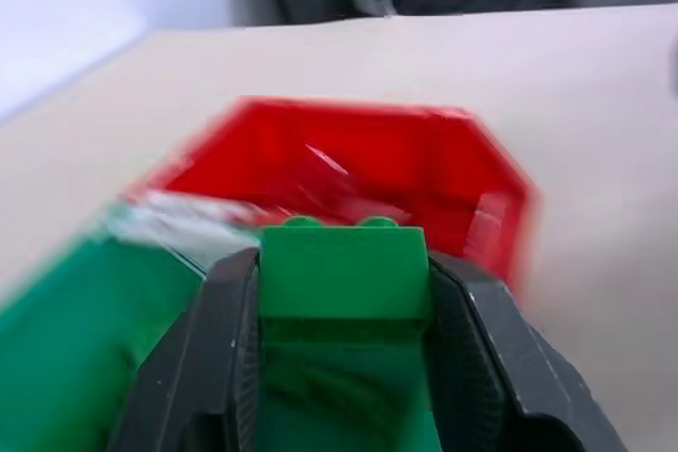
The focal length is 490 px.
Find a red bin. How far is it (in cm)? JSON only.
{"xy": [421, 166], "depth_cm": 28.4}
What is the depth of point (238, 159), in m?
0.31
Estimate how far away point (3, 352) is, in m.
0.18
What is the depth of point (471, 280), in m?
0.08
